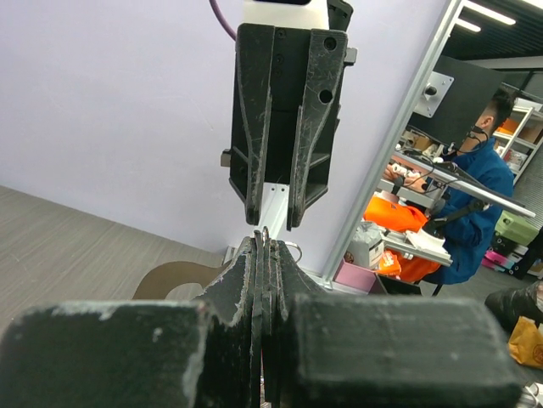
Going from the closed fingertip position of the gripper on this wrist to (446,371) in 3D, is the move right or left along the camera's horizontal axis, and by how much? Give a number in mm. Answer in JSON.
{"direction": "right", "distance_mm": 19}

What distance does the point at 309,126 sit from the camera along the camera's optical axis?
0.603ft

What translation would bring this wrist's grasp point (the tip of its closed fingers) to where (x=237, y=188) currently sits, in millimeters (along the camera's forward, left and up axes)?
(64, 19, 29)

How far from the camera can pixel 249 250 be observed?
12.6cm

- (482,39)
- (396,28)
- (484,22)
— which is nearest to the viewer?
(396,28)

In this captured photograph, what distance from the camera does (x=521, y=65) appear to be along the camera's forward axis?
453.2cm

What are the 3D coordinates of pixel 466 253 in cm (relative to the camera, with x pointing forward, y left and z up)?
(147.1, -86.4, -21.3)

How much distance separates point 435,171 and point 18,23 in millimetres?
1062

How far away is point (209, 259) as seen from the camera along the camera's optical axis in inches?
33.93

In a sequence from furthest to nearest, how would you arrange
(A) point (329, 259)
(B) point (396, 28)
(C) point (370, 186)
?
(A) point (329, 259), (C) point (370, 186), (B) point (396, 28)

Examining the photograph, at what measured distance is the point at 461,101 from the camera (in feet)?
2.860

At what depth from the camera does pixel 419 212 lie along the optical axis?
4.987ft

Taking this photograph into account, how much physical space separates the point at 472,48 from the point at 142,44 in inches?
226.24

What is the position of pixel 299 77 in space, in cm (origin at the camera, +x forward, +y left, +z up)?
(21.0, -1.7, 8.1)

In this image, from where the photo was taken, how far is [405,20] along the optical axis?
2.369 feet

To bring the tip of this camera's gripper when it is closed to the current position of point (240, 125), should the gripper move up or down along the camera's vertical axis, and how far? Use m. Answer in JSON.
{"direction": "up", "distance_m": 0.071}

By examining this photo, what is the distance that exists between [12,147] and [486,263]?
4.856 metres

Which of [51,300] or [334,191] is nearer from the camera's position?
[51,300]

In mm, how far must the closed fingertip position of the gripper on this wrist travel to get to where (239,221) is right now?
767

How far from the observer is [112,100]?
2.605 feet

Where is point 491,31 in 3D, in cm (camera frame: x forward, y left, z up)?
(424.4, -282.9, 224.9)

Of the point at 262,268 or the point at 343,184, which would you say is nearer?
the point at 262,268

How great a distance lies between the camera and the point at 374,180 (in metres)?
0.851

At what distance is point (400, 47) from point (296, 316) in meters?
0.844

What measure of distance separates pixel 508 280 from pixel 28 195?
4.912 meters

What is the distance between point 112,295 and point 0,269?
19.9 centimetres

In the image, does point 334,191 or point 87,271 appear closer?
point 87,271
